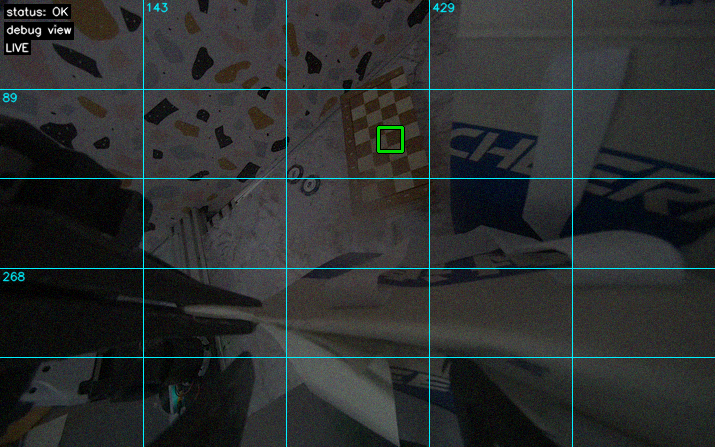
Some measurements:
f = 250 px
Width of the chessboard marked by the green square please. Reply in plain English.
Around 0.119 m across.
